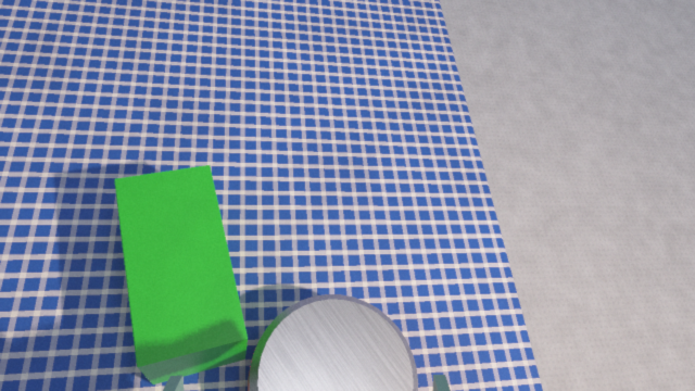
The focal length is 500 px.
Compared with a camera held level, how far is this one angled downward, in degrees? 59 degrees
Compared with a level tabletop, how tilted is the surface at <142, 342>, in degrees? 0 degrees
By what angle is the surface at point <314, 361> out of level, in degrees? 0 degrees
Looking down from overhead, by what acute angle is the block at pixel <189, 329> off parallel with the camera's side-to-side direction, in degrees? 72 degrees
